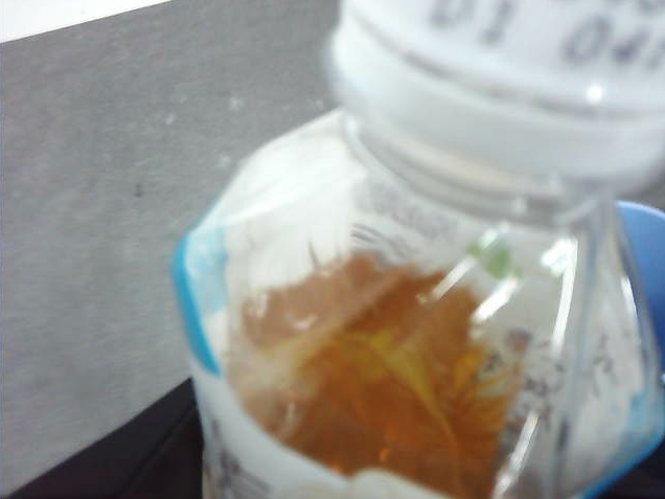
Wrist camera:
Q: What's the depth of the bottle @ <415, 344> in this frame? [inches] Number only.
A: 5.6
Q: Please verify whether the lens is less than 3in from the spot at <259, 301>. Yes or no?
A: No
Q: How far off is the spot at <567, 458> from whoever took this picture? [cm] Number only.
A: 7.6
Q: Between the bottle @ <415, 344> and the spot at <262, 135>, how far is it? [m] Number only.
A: 0.323
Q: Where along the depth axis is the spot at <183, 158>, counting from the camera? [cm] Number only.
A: 42.2
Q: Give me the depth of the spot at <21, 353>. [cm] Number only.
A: 33.9
